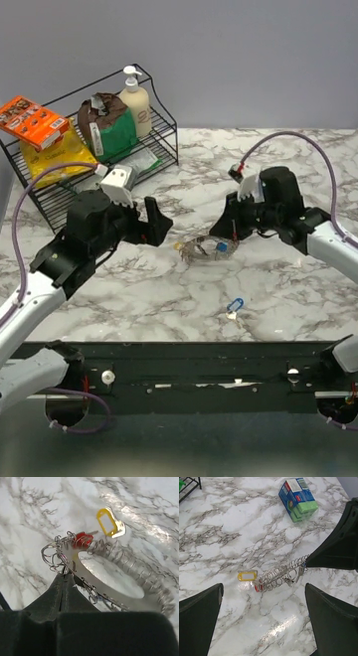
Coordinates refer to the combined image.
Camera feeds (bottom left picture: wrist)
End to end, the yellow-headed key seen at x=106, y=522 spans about 5.3cm.
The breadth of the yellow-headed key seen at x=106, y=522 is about 2.7cm.
